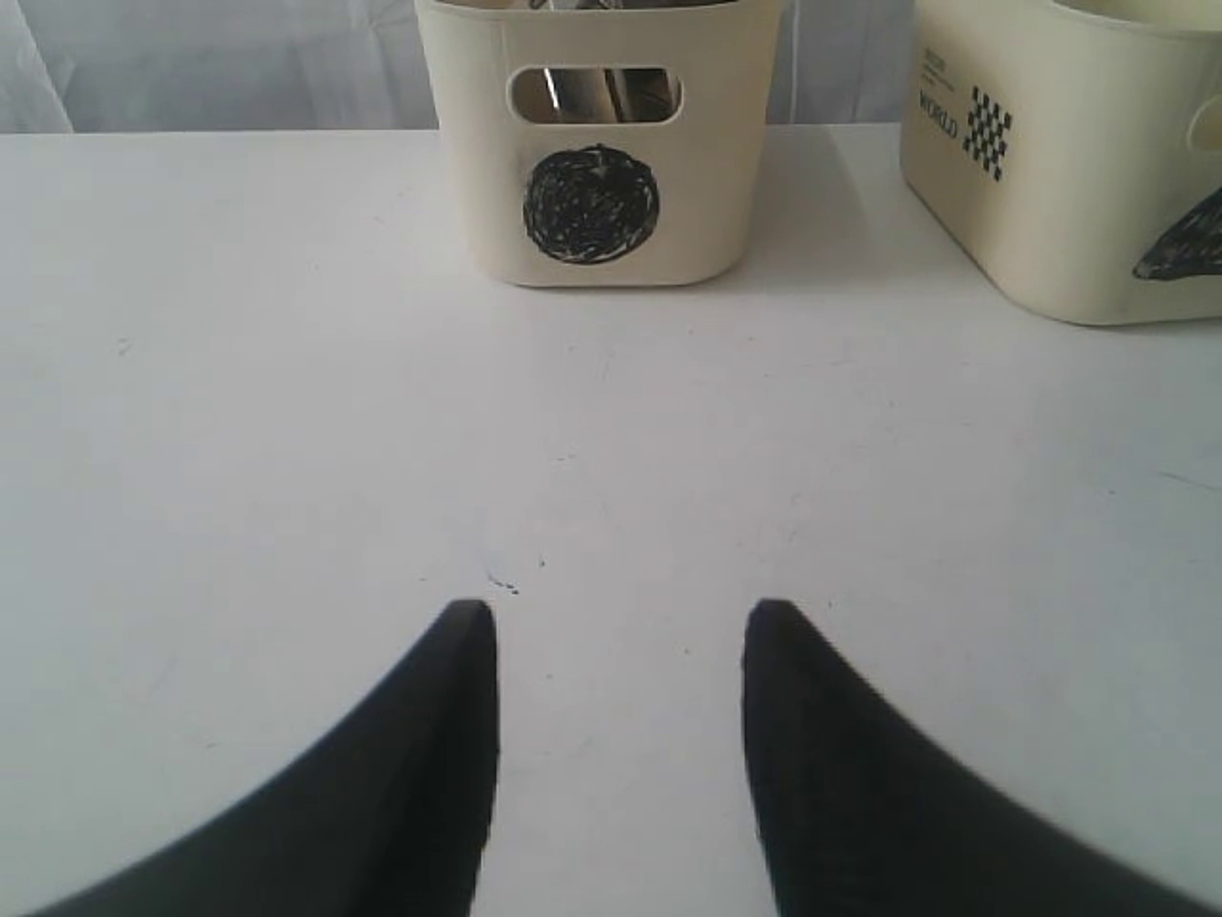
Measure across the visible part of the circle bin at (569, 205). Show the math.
True size ≈ 15.6 cm
Edge pixels: (443, 143), (762, 143)
Apparent size = 762 - 443 = 319 px
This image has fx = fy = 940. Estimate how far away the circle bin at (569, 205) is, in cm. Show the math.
Distance from the camera = focal length × true size / apparent size = 940 × 15.6 / 319 = 46.0 cm
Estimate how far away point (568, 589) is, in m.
0.33
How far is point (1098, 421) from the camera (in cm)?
40.4
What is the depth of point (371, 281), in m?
0.52
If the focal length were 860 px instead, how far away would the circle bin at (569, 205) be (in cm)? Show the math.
Distance from the camera = focal length × true size / apparent size = 860 × 15.6 / 319 = 42.1 cm
